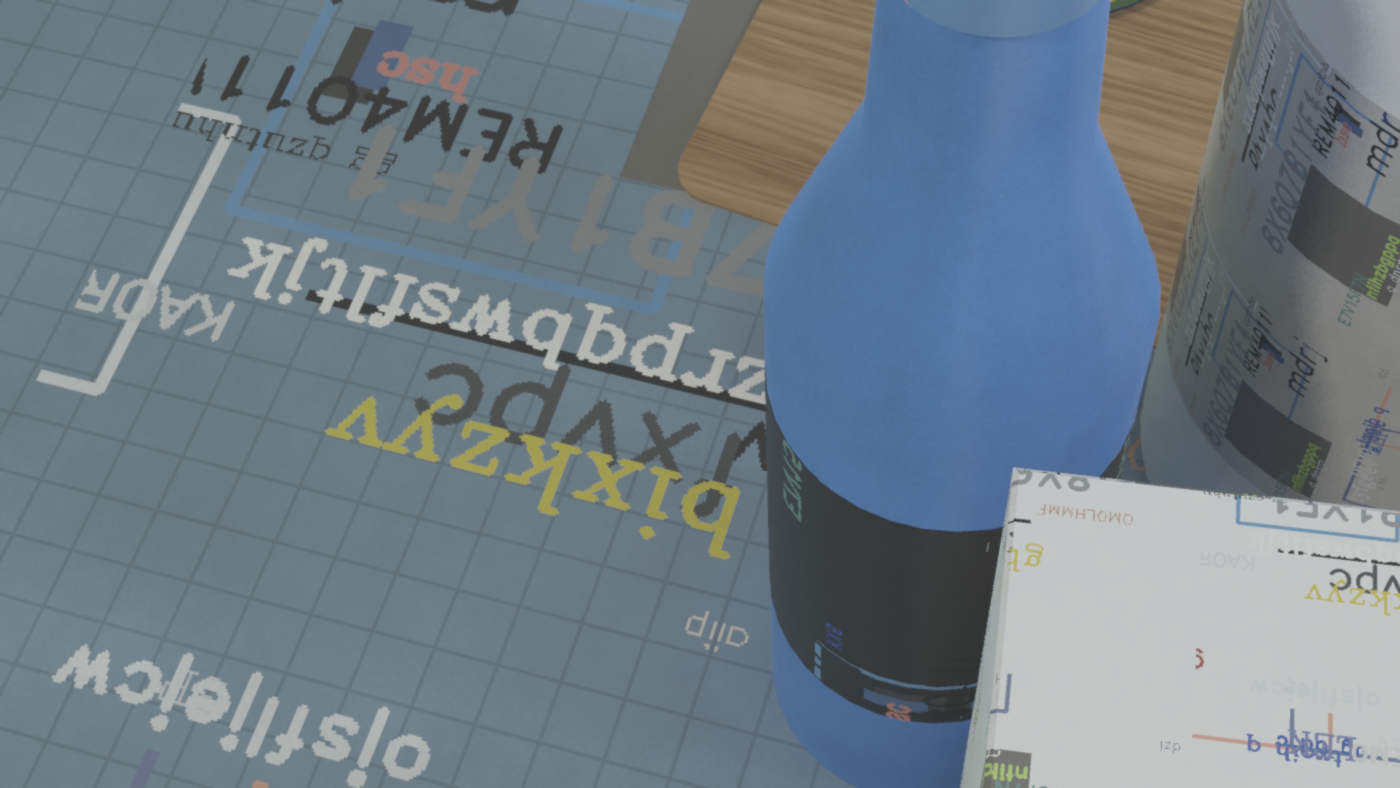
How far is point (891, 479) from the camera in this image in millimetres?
342

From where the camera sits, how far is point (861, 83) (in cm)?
54.1

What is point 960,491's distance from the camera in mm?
341

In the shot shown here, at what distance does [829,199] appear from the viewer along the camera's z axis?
1.063 ft

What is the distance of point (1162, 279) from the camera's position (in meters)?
0.510

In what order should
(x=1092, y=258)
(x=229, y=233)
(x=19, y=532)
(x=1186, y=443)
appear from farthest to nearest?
(x=229, y=233), (x=19, y=532), (x=1186, y=443), (x=1092, y=258)

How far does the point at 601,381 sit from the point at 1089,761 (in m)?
0.242

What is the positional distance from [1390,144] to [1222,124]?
0.176ft

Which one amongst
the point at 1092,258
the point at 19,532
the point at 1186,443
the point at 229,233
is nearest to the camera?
the point at 1092,258

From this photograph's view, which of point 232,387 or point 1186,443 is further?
point 232,387

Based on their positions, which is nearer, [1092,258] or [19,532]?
[1092,258]

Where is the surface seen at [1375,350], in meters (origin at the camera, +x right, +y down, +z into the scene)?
(0.113, -0.007, 0.382)

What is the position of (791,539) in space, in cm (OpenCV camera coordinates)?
(1.5, 2.5, 38.7)

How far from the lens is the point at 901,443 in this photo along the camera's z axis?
33.3 cm

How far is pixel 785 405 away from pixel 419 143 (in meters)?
0.211

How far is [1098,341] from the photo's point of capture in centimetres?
32.7

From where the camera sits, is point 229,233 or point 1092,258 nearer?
point 1092,258

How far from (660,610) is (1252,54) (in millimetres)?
174

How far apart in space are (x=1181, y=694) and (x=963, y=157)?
0.240ft

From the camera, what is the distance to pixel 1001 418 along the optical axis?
0.327 meters

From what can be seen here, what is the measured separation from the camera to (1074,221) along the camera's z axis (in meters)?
0.311

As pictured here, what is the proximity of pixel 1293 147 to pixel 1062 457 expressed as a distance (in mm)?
68

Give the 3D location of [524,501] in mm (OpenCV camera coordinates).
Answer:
(-37, 23, 488)
